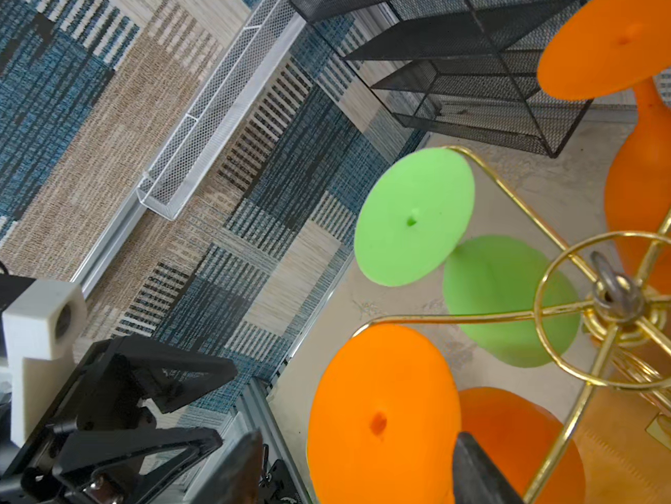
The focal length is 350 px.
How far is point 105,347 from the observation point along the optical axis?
26.9 cm

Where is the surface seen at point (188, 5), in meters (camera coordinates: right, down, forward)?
(-0.226, -0.355, 0.560)

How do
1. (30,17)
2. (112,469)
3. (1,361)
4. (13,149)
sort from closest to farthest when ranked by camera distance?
(1,361) → (112,469) → (30,17) → (13,149)

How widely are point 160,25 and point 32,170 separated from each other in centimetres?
27.5

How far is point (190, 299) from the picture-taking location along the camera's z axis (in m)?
0.707

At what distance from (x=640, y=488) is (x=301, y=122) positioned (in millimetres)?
687

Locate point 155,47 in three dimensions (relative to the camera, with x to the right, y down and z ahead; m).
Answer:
(-0.274, -0.293, 0.557)

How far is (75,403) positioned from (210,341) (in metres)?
0.550

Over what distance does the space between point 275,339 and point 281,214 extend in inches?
11.13

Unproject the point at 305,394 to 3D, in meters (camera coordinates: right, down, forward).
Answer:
(-0.057, 0.261, 0.684)

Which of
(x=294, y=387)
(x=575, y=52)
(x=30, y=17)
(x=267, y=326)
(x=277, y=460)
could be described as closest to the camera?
(x=575, y=52)

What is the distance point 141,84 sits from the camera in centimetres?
56.3

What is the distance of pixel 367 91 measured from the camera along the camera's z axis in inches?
29.27

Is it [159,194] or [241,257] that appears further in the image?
[241,257]

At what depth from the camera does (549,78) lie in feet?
0.557

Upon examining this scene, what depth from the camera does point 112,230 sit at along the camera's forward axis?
1.902ft

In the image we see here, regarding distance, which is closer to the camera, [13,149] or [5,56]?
[5,56]

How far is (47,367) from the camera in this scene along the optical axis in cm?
21.3

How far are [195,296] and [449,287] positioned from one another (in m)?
0.602

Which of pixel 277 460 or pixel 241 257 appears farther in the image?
pixel 241 257

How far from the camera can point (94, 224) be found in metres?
0.593

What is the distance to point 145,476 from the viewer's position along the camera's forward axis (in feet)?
0.750

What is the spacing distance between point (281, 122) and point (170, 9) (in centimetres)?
22.6
